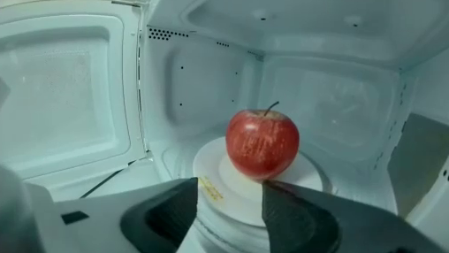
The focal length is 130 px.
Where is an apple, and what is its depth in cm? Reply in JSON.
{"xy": [262, 139], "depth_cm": 10.9}
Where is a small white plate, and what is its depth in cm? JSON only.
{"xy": [240, 192], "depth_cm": 12.4}
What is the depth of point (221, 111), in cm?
28.2
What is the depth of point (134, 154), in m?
0.182
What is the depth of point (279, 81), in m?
0.280
